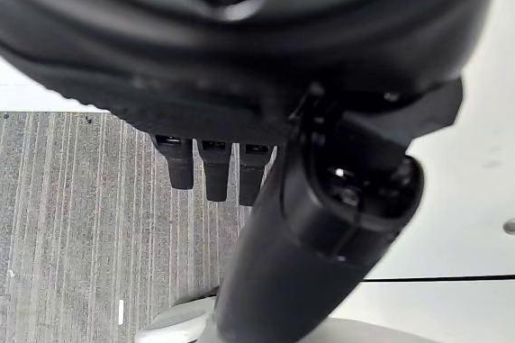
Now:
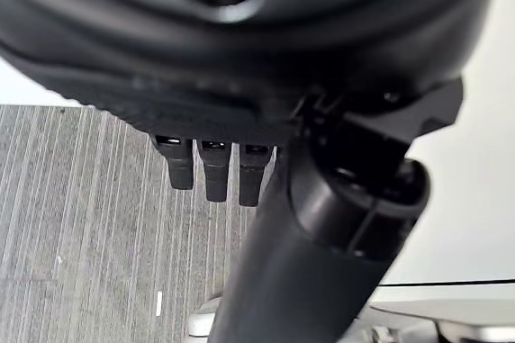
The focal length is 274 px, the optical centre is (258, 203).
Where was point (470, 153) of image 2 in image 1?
hidden
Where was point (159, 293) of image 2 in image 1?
[121, 301]
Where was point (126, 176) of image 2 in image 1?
[79, 183]
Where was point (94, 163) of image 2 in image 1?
[43, 170]
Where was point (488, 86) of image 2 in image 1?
hidden
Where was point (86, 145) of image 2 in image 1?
[34, 151]
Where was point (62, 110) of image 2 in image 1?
[6, 115]
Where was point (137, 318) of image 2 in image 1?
[98, 328]
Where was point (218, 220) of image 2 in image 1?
[180, 223]
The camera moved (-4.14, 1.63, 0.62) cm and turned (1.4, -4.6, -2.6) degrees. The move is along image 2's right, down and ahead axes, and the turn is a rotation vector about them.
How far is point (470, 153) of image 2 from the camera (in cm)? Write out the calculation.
In image 1: hidden, so can't triangulate
Estimated depth ≈ 28.4 cm
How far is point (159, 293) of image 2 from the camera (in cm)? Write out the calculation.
In image 1: (121, 301)
Lens distortion: small
Corrected for the turn = (121, 301) rotated by (-1.4, 4.6, 2.6) degrees = (142, 299)
Disparity in x = 142 - 159 = -17 px
Pixels from centre = 142 - 258 = -116 px
Depth = (focal length × move right - pixels from centre × move ahead) / disparity = (274 × (-4.14) - (-116) × 0.62) / (-17) = (-1134.36 - (-71.92)) / (-17) = -1062.44 / (-17) = 62.5 cm
